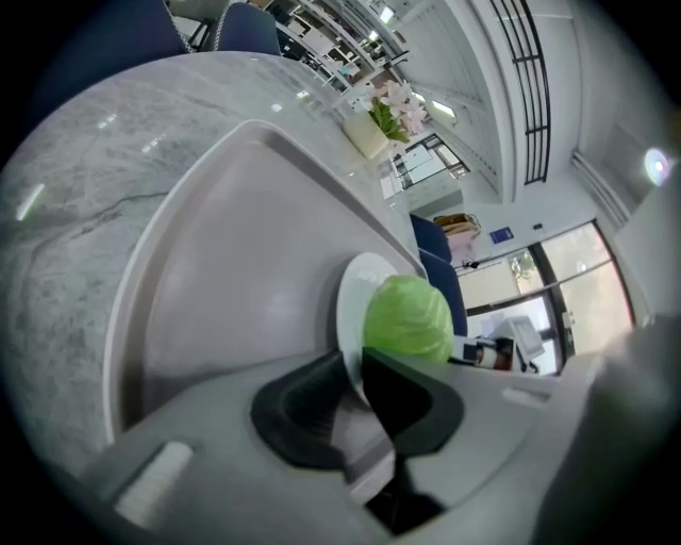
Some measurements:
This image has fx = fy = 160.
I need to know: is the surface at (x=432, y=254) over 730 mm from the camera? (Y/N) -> N
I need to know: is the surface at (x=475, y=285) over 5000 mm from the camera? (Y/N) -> N
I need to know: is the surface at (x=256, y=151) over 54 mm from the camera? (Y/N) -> Y
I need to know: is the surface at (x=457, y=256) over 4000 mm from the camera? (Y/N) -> N
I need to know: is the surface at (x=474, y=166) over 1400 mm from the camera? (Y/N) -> Y
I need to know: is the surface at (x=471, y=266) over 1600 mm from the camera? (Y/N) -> Y
